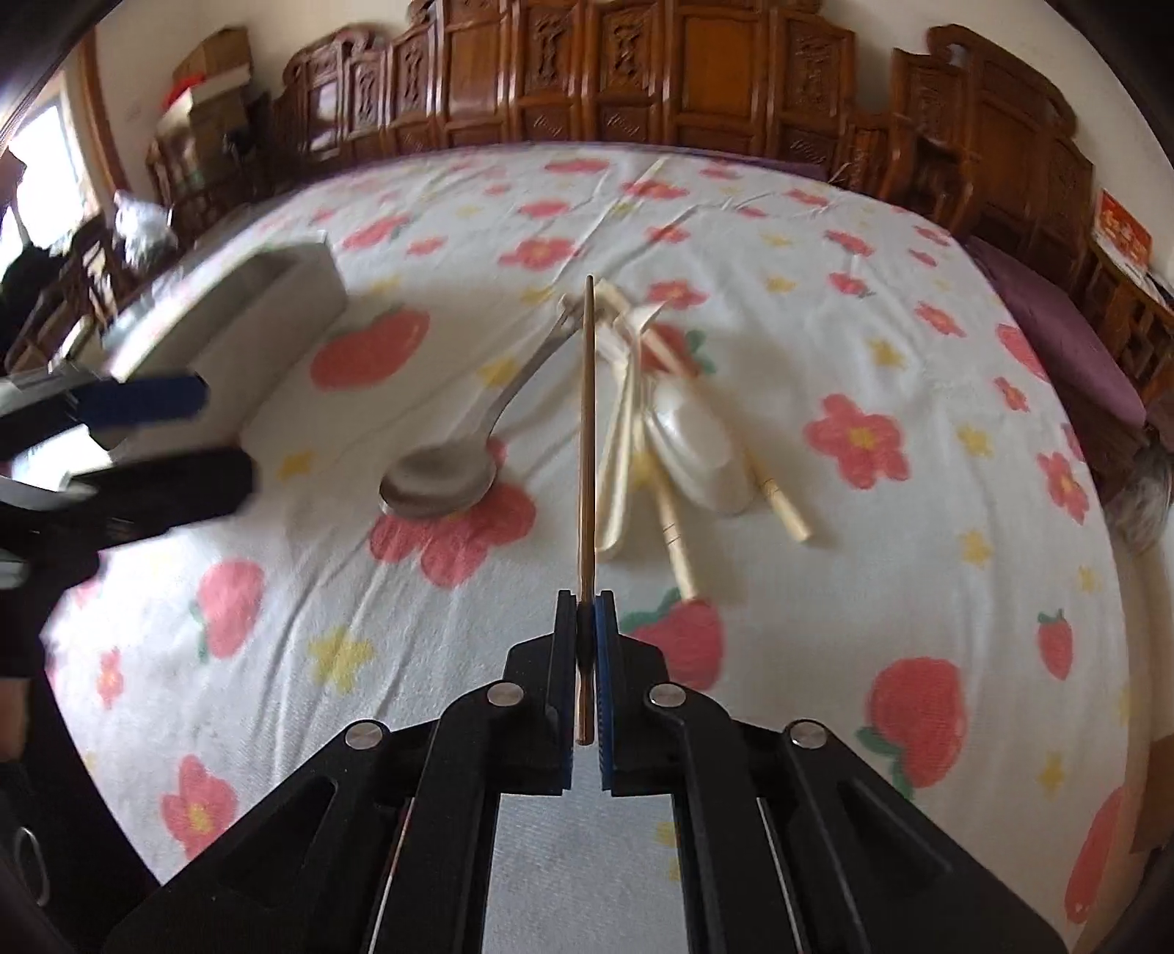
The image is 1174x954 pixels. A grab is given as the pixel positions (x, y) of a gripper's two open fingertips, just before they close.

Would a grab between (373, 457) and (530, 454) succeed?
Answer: No

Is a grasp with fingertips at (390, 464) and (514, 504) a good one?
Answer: Yes

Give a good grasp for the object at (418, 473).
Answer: [[372, 494], [516, 487]]

